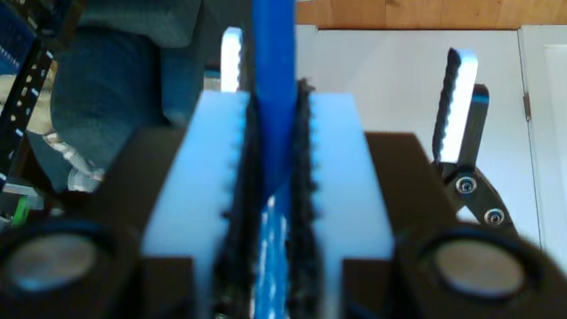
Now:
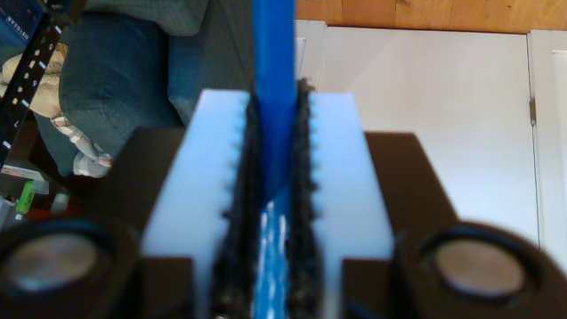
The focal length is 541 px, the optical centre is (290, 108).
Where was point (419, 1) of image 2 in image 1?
[409, 1]
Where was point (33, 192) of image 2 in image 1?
[27, 207]
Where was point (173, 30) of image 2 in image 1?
[164, 43]
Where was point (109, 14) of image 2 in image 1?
[98, 29]
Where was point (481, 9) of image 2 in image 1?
[471, 7]
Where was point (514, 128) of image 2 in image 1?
[509, 125]
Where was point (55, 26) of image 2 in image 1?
[46, 51]
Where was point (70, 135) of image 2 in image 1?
[64, 152]
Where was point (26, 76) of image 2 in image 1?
[19, 103]
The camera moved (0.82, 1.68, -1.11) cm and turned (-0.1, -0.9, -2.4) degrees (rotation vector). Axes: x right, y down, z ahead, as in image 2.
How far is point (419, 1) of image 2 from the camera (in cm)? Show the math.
Same point in image 1: (409, 1)
Lens distortion: small
Without the rotation = (409, 1) rotated by (0.1, 0.9, 2.4) degrees = (422, 5)
Shift in y = 5 - 1 = 4 px, too small to triangulate
Depth ≈ 194.7 cm
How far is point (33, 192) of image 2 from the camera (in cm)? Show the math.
Same point in image 1: (27, 207)
Lens distortion: small
Without the rotation = (27, 207) rotated by (0.1, 0.9, 2.4) degrees = (34, 194)
Shift in y = 194 - 192 = 2 px, too small to triangulate
Depth ≈ 291.5 cm
